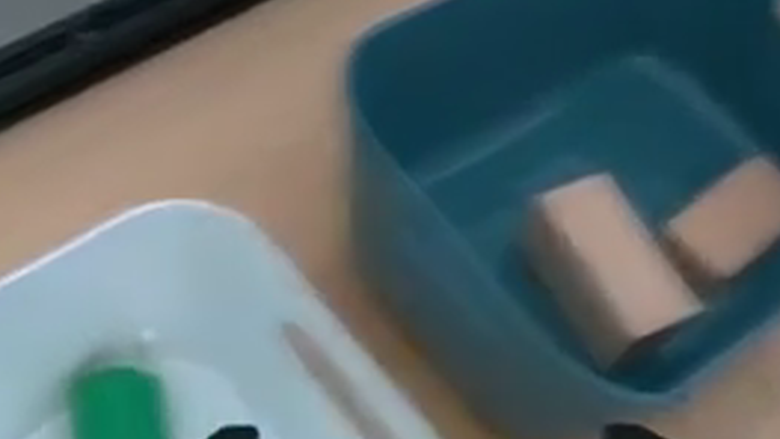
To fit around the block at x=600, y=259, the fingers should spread 4.0 cm.
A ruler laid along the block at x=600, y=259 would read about 6.2 cm.
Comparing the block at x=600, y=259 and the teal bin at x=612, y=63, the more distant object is the teal bin.
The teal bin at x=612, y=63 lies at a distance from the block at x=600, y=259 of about 11.6 cm.
